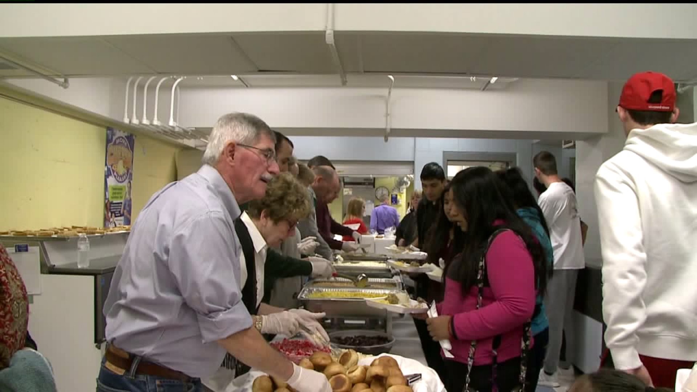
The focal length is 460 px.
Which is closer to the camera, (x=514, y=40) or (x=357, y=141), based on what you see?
(x=514, y=40)

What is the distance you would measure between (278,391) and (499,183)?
1.03m

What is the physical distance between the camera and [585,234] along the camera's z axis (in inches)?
149

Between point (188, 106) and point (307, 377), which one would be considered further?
point (188, 106)

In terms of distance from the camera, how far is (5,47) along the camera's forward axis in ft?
7.45

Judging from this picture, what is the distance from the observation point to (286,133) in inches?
176

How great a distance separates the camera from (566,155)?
6051 mm

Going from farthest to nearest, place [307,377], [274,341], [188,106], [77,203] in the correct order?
1. [188,106]
2. [77,203]
3. [274,341]
4. [307,377]

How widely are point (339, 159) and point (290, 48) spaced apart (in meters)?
4.07

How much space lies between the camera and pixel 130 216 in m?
4.36

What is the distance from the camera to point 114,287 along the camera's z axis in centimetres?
115

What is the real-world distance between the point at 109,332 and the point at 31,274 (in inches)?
67.1

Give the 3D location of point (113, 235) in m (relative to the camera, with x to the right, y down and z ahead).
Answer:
(-1.55, 0.26, 3.01)

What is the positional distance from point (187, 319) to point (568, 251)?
3.12 metres

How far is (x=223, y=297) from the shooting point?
0.96m

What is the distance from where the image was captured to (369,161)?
21.0 ft

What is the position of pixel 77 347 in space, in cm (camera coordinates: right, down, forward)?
(-141, 78, 238)

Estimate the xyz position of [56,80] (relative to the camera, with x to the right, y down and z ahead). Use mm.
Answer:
(-1723, -681, 2703)

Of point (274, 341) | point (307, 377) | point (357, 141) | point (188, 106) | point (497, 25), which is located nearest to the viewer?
point (307, 377)

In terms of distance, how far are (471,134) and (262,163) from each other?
11.0 feet

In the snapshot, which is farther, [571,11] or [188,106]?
[188,106]

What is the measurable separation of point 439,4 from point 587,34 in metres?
0.67

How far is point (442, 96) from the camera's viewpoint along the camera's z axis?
405cm
